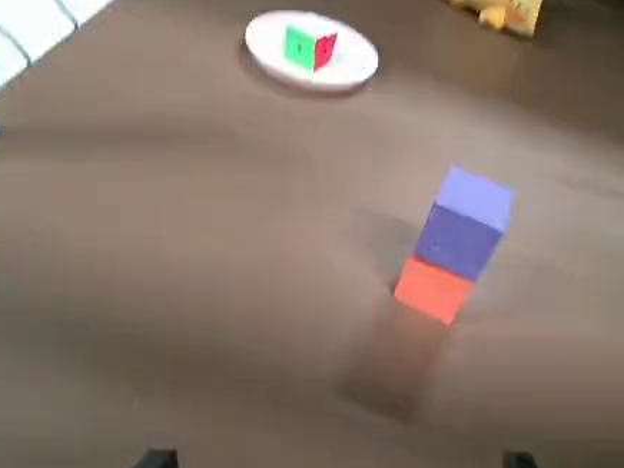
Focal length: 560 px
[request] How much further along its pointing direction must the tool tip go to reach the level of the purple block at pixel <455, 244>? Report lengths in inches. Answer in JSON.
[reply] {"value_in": 12.1}
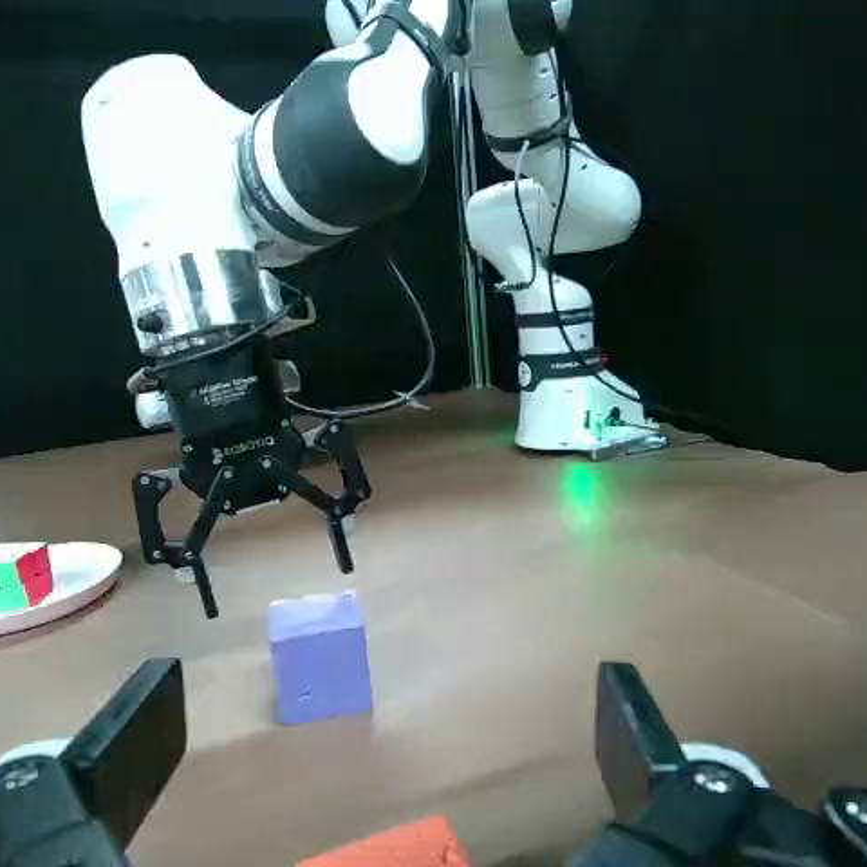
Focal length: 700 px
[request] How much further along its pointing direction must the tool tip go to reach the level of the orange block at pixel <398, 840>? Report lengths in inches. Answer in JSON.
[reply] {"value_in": 3.8}
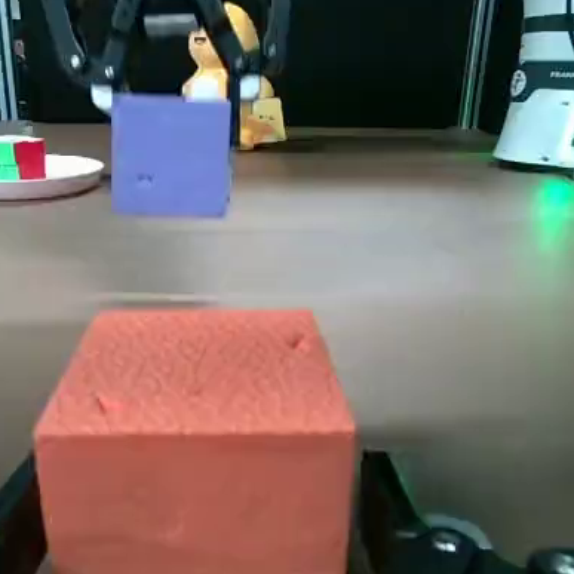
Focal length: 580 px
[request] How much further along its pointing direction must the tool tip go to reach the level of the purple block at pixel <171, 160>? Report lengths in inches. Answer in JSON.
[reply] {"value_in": 4.7}
